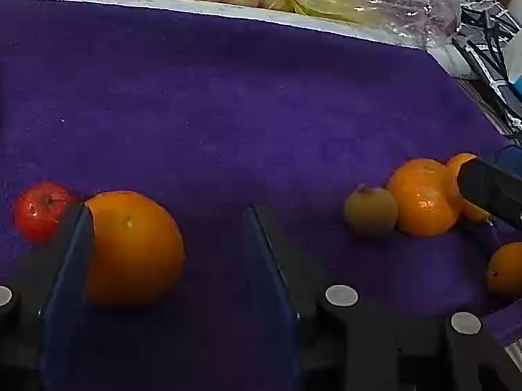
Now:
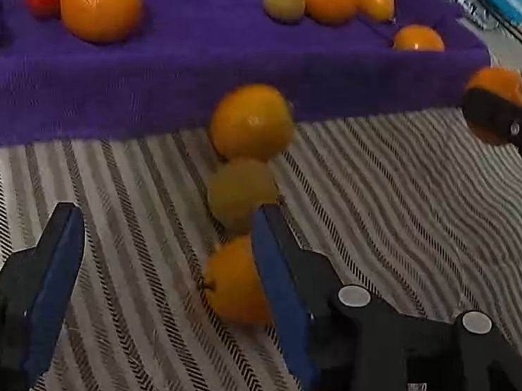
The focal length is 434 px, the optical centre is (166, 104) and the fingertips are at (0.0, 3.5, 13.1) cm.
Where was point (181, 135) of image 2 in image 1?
out of view
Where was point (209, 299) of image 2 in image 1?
out of view
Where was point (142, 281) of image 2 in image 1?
out of view
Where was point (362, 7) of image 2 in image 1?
[462, 213]
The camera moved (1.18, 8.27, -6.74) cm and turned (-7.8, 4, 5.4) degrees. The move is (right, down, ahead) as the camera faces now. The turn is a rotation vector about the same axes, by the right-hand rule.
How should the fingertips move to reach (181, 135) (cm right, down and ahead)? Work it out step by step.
In image 1: out of view, so can't triangulate
Estimated depth ≈ 19.1 cm
Right of the camera = (x - centre x) · depth / focal length = (181 - 166) · 19.1 / 434 = 0.7 cm
Down from the camera = (y - centre y) · depth / focal length = (135 - 104) · 19.1 / 434 = 1.4 cm
From the fingertips = (right, down, depth) - fingertips = (0.7, 1.4, 19.1) - (0.0, 3.5, 13.1) = (0.7, -2.1, 6.0) cm
Between the fingers? no
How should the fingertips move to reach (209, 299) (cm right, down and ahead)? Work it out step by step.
In image 1: out of view, so can't triangulate
Estimated depth ≈ 13.0 cm
Right of the camera ≈ 1.4 cm
Down from the camera ≈ 6.3 cm
From the fingertips = (right, down, depth) - fingertips = (1.4, 6.3, 13.0) - (0.0, 3.5, 13.1) = (1.4, 2.8, -0.1) cm
Between the fingers? no
